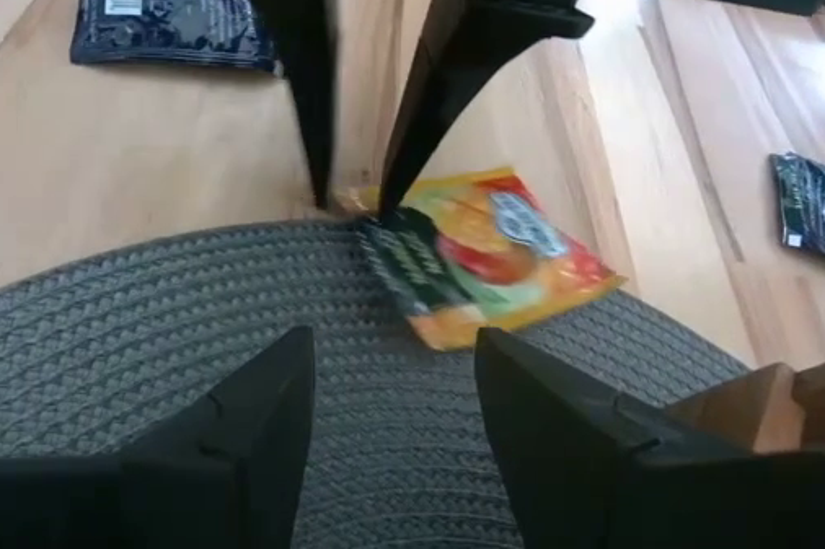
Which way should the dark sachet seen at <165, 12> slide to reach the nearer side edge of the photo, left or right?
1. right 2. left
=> 2
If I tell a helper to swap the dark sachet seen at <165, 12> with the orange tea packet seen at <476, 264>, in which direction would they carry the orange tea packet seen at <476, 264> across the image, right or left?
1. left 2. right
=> 1
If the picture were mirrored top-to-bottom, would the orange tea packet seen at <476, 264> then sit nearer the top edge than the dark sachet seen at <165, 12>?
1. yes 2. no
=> 1
